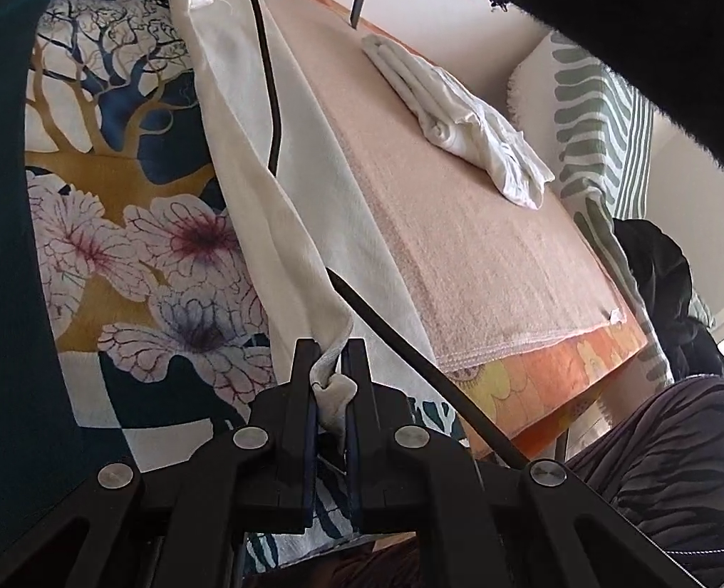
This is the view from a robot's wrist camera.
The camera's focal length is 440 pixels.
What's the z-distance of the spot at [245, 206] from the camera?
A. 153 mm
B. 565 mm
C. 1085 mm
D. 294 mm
A
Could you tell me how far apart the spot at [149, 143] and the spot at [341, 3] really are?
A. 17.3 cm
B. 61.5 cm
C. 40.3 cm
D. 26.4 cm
B
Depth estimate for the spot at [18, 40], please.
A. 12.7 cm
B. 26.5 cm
A
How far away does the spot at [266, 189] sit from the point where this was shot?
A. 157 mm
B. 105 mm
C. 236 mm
A
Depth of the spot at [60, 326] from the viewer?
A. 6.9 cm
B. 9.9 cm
B
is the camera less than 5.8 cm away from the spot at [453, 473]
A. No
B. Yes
A
